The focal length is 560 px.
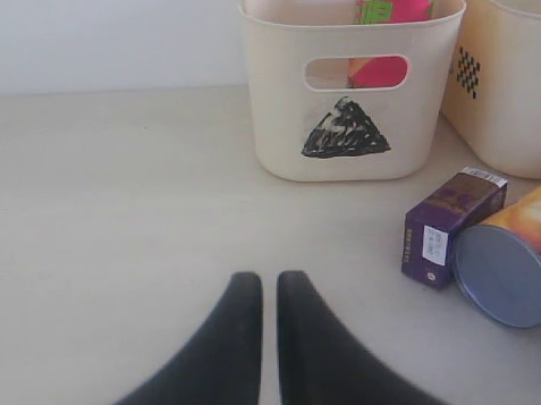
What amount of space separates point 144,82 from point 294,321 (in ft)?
2.033

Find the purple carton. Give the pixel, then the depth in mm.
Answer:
(449, 226), 356 mm

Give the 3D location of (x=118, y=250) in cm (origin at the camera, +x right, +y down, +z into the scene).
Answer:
(-11.5, 3.6, 42.7)

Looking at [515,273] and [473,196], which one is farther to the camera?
[473,196]

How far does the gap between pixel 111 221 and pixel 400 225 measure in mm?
233

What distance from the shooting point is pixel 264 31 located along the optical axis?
0.407 meters

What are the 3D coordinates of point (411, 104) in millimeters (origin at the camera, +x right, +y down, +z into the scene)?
(112, -78, 442)

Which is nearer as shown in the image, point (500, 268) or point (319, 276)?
point (500, 268)

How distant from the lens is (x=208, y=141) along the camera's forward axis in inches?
22.24

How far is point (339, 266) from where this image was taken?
407 mm

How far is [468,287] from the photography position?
0.378m

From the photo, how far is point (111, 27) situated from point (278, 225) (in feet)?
1.105

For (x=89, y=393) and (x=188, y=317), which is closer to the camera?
(x=89, y=393)

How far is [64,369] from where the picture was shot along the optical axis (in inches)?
13.34

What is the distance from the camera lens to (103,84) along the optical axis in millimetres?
667

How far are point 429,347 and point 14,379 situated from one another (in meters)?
0.247

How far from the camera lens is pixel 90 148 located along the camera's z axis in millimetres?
558

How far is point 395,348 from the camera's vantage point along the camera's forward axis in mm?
345
